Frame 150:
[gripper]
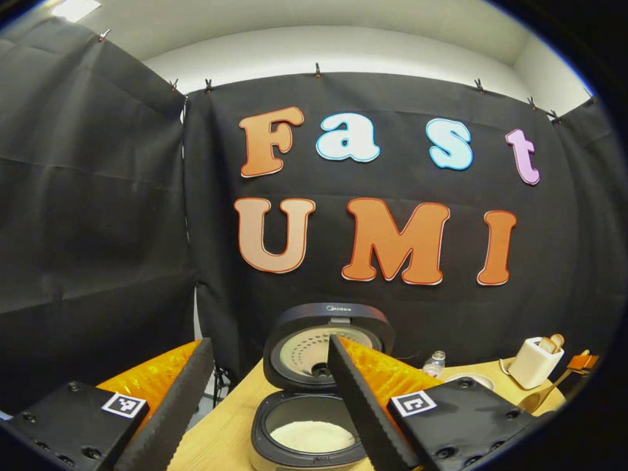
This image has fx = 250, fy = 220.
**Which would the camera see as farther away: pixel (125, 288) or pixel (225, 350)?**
pixel (225, 350)

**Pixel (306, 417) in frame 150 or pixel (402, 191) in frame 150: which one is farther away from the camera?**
pixel (402, 191) in frame 150

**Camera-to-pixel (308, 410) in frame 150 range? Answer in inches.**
15.3

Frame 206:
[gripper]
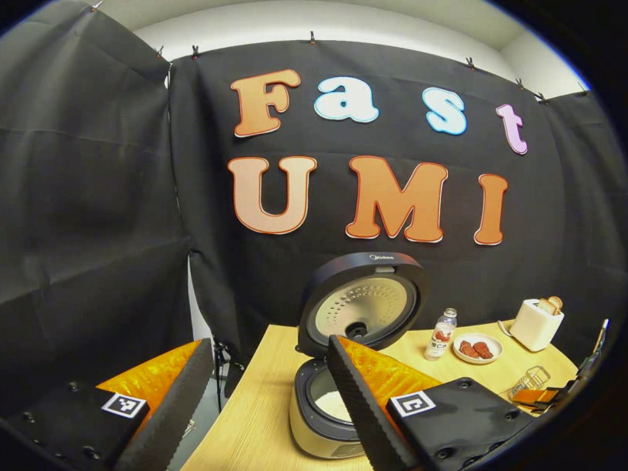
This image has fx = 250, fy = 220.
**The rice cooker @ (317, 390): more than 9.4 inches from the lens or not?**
yes

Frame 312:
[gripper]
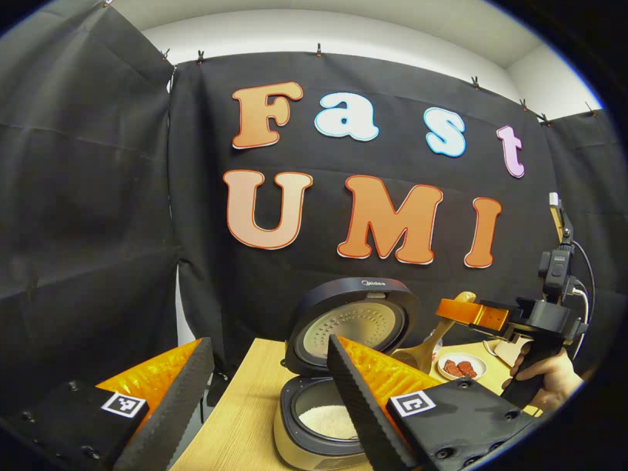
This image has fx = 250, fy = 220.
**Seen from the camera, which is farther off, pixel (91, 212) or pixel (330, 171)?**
pixel (330, 171)

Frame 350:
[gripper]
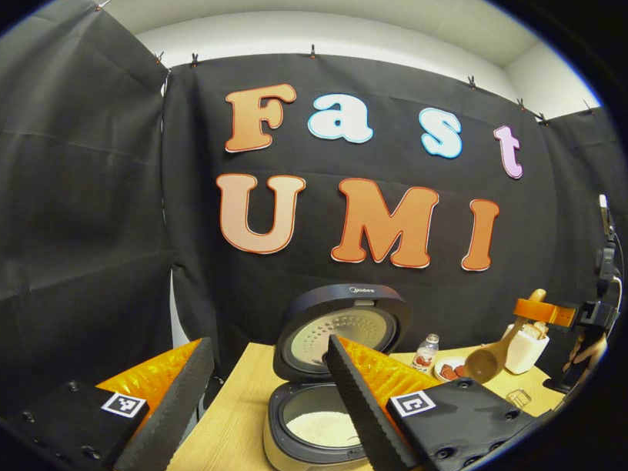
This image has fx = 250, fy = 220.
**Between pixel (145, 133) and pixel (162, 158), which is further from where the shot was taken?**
pixel (162, 158)

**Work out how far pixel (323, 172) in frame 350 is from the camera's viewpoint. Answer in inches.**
31.8

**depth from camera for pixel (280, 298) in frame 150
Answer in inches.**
35.6

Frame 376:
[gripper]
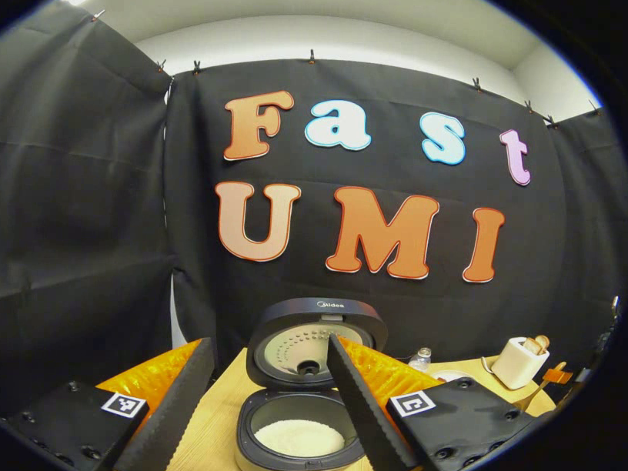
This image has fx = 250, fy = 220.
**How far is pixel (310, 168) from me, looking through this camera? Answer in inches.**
31.9

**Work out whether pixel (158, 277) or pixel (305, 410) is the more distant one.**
pixel (158, 277)

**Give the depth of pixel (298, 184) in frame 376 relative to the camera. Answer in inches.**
32.3

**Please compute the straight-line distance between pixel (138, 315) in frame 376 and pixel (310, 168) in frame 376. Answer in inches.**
34.2

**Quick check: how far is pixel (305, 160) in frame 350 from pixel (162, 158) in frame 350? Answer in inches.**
22.9

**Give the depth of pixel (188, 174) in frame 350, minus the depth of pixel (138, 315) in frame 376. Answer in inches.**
6.3

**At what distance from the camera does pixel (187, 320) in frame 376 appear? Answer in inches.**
36.8

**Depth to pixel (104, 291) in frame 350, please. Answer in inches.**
19.8

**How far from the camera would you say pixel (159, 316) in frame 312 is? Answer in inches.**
30.2

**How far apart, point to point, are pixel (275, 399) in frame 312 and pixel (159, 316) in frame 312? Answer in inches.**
23.3

